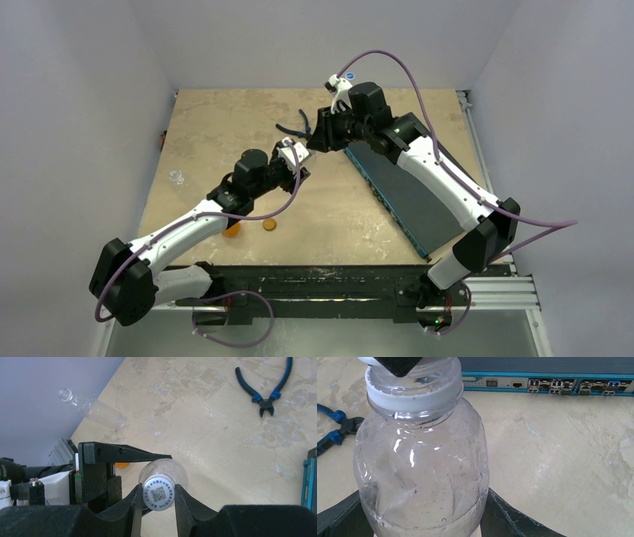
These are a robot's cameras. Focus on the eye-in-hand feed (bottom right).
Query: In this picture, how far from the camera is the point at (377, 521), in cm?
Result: ~10 centimetres
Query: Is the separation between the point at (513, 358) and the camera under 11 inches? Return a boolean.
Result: false
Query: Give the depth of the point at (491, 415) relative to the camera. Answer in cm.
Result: ~38 centimetres
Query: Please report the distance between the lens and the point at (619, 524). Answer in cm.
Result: ~31 centimetres
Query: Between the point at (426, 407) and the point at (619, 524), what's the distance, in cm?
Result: ~31 centimetres
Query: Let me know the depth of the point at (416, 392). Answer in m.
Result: ~0.07 metres
